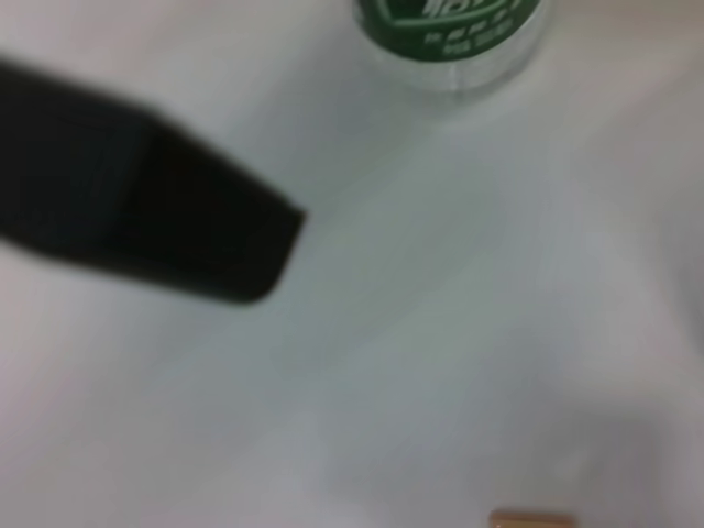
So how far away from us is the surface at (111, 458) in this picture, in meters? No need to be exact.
0.22 m from the camera.
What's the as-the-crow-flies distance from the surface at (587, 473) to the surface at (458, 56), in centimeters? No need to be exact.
I get 12 cm.
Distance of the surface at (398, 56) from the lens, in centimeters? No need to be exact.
Approximately 19 cm.
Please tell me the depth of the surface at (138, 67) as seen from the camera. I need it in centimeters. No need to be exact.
Approximately 25 cm.
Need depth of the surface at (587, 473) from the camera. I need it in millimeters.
About 187 mm from the camera.
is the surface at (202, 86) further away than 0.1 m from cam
yes
